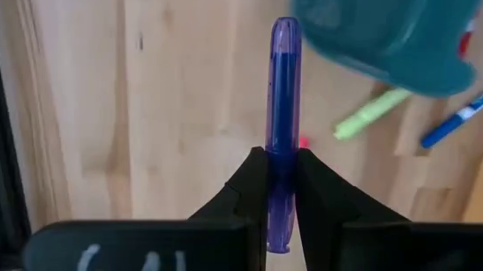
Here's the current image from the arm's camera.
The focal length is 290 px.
depth of the purple marker near (283,102): 3.4 inches.
object length the purple marker near (283,102): 3.0 inches.
camera range to the blue-and-white marker near (452,124): 11.3 inches.
